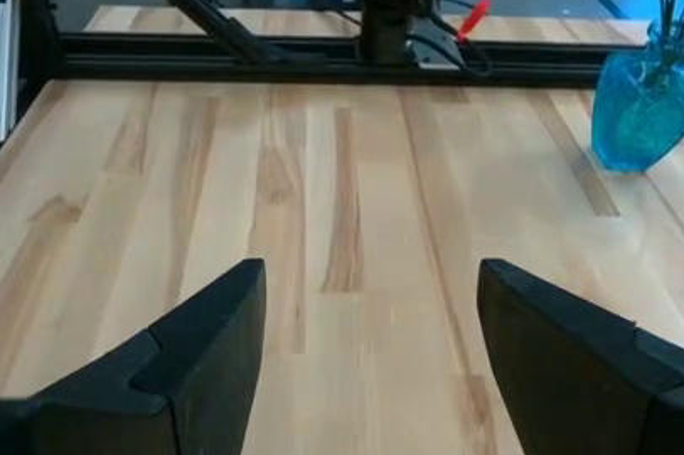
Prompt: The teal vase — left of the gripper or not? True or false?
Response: False

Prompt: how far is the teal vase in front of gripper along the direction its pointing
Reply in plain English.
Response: Only counting the approach direction, the teal vase is forward of the fingertip plane by 34.7 cm.

